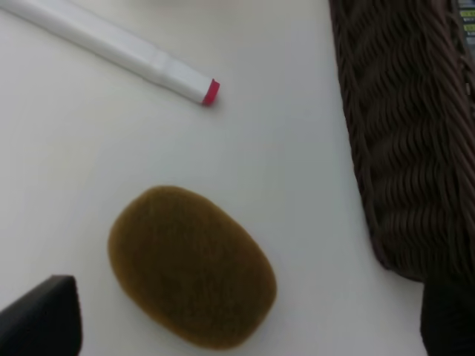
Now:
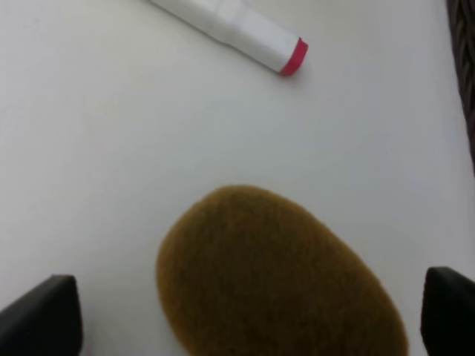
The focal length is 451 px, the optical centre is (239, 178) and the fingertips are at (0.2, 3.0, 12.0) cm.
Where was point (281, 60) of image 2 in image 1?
[200, 95]
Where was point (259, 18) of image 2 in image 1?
[182, 66]
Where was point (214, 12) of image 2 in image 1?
[149, 63]
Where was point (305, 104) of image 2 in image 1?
[222, 126]
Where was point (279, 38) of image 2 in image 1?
[197, 79]
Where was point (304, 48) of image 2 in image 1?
[217, 86]
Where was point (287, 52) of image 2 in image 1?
[204, 89]
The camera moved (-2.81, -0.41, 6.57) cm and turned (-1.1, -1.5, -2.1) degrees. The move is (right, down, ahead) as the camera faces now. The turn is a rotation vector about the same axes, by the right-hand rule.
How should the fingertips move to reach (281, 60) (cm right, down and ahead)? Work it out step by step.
Same point in image 1: (200, 95)
Lens distortion: small
Without the rotation = (200, 95) rotated by (1.1, 1.5, 2.1) degrees = (215, 85)
Parallax in x = 215 - 281 = -66 px
Pixels from centre = 215 - 239 = -24 px
Depth = (focal length * move right - pixels from centre * move ahead) / parallax = (451 * (-2.81) - (-24) * 6.57) / (-66) = (-1267.31 - (-157.68)) / (-66) = -1109.63 / (-66) = 16.8 cm
Right of the camera = (x - centre x) * depth / focal length = (281 - 239) * 16.8 / 451 = 1.6 cm
Down from the camera = (y - centre y) * depth / focal length = (60 - 178) * 16.8 / 451 = -4.4 cm
Offset = (right, down, depth) - fingertips = (1.6, -4.4, 16.8) - (0.2, 3.0, 12.0) = (1.4, -7.4, 4.8) cm
Between the fingers? no
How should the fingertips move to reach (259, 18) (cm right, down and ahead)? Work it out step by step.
Same point in image 1: (182, 66)
Lens distortion: small
Without the rotation = (182, 66) rotated by (1.1, 1.5, 2.1) degrees = (198, 55)
Parallax in x = 198 - 259 = -61 px
Pixels from centre = 198 - 239 = -41 px
Depth = (focal length * move right - pixels from centre * move ahead) / parallax = (451 * (-2.81) - (-41) * 6.57) / (-61) = (-1267.31 - (-269.37)) / (-61) = -997.94 / (-61) = 16.4 cm
Right of the camera = (x - centre x) * depth / focal length = (259 - 239) * 16.4 / 451 = 0.7 cm
Down from the camera = (y - centre y) * depth / focal length = (18 - 178) * 16.4 / 451 = -5.8 cm
Offset = (right, down, depth) - fingertips = (0.7, -5.8, 16.4) - (0.2, 3.0, 12.0) = (0.5, -8.8, 4.4) cm
Between the fingers? no
